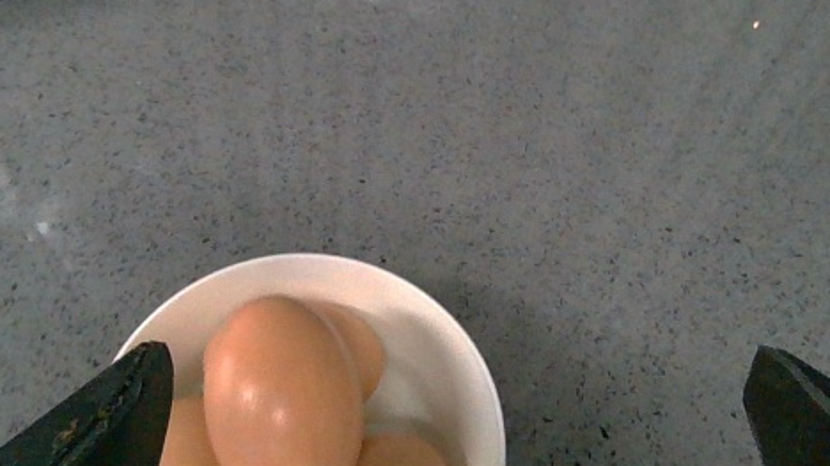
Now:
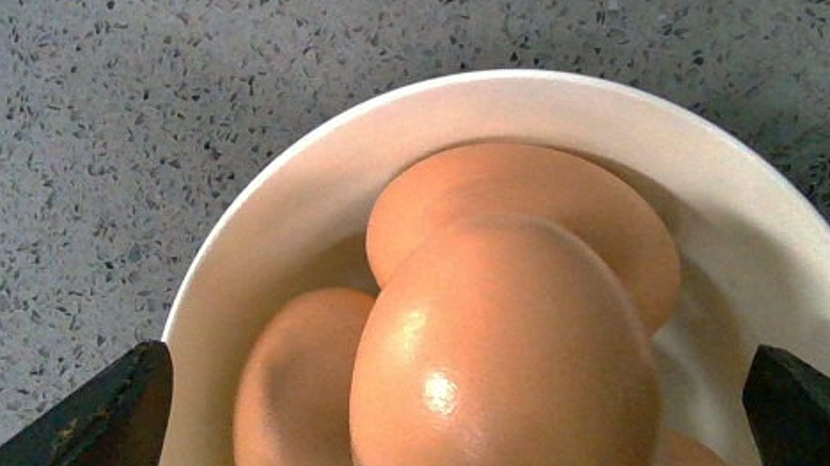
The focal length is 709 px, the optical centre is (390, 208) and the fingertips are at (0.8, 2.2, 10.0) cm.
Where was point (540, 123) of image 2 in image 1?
[296, 284]
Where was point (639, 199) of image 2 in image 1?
[356, 319]
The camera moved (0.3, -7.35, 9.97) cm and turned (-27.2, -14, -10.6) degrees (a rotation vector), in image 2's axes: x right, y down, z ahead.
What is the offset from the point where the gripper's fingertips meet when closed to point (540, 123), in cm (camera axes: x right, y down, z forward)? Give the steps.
Same point in image 1: (296, 284)
Lens distortion: small
With the camera's turn undone = (296, 284) rotated by (27.2, 14, 10.6) degrees = (492, -68)
Parallax in y = -68 - 123 = -191 px
Pixels from centre = -68 - 208 = -276 px
Depth = (focal length * move down - pixels from centre * move ahead) / parallax = (709 * (-7.35) - (-276) * 9.97) / (-191) = (-5211.15 - (-2751.72)) / (-191) = -2459.43 / (-191) = 12.9 cm
Right of the camera = (x - centre x) * depth / focal length = (540 - 390) * 12.9 / 709 = 2.7 cm
Down from the camera = (y - centre y) * depth / focal length = (123 - 208) * 12.9 / 709 = -1.5 cm
From the fingertips = (right, down, depth) - fingertips = (2.7, -1.5, 12.9) - (0.8, 2.2, 10.0) = (1.9, -3.7, 2.9) cm
Would closing now pinch that exact spot? no
